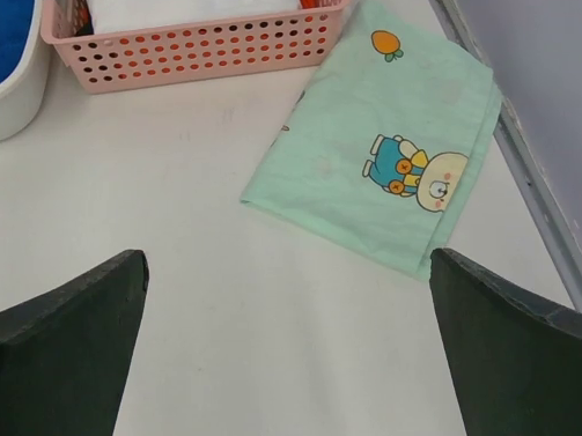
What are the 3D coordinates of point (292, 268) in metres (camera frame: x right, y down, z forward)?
(0.001, 0.044, 0.434)

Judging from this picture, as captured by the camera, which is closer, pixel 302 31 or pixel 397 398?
pixel 397 398

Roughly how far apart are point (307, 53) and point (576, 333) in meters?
0.483

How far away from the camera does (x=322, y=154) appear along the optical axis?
472 millimetres

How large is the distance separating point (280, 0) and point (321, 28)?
0.053 meters

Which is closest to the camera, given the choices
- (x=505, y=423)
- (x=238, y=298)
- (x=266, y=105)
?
(x=505, y=423)

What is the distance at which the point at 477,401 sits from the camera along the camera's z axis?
0.114 meters

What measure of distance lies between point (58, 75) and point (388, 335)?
43.3cm

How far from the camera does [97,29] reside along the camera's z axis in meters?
0.486

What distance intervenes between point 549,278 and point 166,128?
15.08 inches

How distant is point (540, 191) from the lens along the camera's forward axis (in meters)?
0.522

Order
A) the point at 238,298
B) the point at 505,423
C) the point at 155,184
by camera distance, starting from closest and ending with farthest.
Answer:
the point at 505,423
the point at 238,298
the point at 155,184

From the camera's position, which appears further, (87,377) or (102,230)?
(102,230)

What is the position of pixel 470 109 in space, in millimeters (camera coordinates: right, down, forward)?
(184, -112, 508)

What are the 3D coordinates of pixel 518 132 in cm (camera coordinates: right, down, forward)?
(25.4, -9.5, 55.2)

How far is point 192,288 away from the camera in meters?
0.425

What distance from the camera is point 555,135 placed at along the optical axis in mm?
504

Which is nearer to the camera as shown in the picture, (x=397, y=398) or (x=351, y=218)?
(x=397, y=398)

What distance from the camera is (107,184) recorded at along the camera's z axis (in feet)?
1.547

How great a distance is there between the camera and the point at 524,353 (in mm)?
90

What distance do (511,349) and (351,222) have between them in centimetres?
35.0

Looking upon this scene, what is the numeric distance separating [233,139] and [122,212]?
128 mm

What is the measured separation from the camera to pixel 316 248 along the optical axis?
1.453ft
